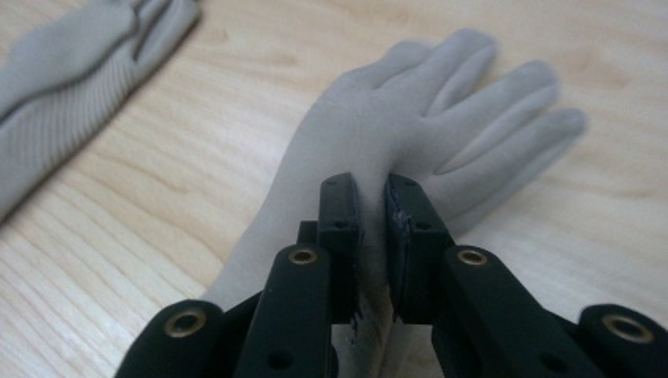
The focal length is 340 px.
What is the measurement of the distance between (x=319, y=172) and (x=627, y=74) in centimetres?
17.4

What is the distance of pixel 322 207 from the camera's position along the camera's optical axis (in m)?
0.086

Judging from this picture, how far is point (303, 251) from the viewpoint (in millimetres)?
72

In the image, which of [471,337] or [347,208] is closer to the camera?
[471,337]

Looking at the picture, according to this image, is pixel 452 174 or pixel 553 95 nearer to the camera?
pixel 452 174

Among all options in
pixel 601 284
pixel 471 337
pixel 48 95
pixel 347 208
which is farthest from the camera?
pixel 48 95

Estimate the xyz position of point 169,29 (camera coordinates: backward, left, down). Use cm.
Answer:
(-20.3, 9.8, -9.5)

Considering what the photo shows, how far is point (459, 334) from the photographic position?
6.4 centimetres

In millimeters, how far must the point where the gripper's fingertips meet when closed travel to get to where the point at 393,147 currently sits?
28

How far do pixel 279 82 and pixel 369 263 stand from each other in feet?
0.426

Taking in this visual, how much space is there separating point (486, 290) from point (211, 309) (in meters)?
0.048

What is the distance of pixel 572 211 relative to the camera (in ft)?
0.480

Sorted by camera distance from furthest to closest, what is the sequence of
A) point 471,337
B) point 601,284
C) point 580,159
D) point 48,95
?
point 48,95 > point 580,159 > point 601,284 > point 471,337

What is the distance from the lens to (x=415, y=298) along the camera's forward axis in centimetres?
7.8

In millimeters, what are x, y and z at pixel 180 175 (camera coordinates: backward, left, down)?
(-166, 75, -6)

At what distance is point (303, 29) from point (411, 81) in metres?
0.085

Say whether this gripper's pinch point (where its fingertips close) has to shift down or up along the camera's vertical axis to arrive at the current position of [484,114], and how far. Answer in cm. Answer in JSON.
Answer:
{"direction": "up", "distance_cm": 4.0}

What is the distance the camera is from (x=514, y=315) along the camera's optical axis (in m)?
0.054

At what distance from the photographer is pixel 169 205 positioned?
0.523 ft

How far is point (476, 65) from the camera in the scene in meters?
0.176

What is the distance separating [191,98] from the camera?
0.620ft

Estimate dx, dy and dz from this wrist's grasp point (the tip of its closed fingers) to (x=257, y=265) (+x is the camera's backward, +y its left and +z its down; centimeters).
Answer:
(-1.0, 3.6, 2.1)

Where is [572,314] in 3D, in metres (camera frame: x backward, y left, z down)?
(-0.128, -0.090, 0.047)

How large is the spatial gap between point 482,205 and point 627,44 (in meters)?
0.139

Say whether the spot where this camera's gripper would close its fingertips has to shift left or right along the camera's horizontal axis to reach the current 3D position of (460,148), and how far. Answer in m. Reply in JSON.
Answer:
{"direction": "right", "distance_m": 0.044}

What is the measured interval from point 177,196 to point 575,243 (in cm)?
17.6

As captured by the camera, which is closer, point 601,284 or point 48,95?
point 601,284
